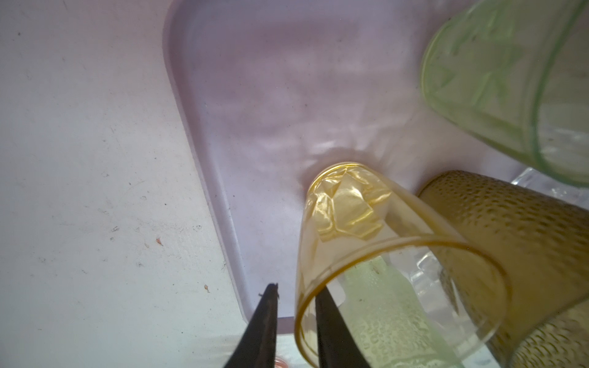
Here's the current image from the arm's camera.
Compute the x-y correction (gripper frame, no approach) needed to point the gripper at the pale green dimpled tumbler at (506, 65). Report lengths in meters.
0.070 m right, then 0.089 m up
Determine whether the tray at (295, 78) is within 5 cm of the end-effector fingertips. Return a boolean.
false
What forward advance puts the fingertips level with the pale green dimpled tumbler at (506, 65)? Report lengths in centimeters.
~1.5 cm
